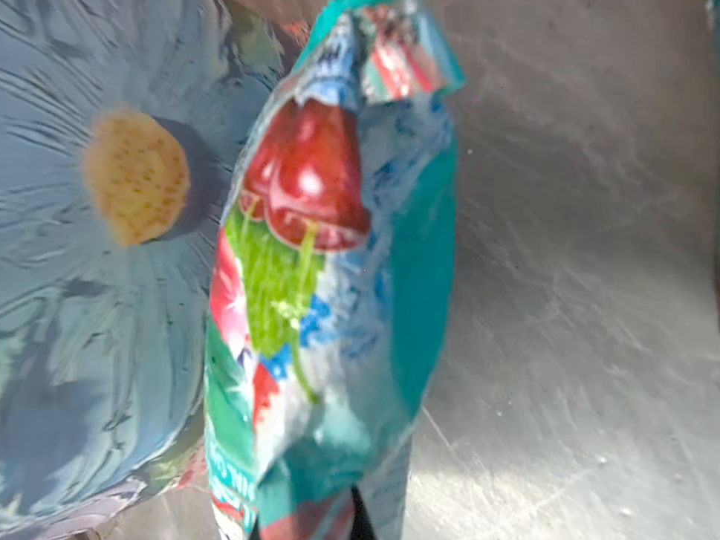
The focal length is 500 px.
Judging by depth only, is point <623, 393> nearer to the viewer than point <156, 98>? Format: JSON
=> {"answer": false}
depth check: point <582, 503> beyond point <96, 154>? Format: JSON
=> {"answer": true}
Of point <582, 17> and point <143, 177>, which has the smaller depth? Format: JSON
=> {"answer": "point <143, 177>"}
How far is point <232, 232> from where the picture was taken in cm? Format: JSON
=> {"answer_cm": 8}
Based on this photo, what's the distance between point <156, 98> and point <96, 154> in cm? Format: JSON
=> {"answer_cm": 3}
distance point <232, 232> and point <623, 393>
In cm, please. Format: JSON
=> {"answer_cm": 13}
